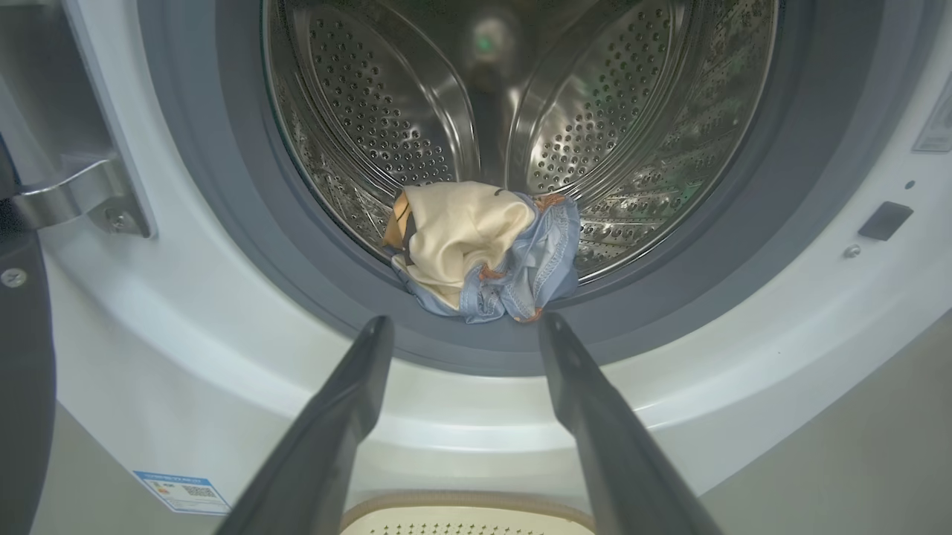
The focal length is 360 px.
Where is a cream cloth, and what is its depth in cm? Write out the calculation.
Pixel: (471, 216)
Endpoints: (413, 279), (485, 184)
Size in pixels = sqrt((485 - 413)^2 + (279 - 184)^2) = 119 px
Physical size: about 8.2 cm
Depth = focal length * physical size / size in pixels = 360 * 8.2 / 119 = 24.8 cm
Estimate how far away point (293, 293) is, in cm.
18.9
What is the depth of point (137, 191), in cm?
14.9
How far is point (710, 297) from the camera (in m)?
0.215
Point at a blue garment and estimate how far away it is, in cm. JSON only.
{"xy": [537, 268], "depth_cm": 24.5}
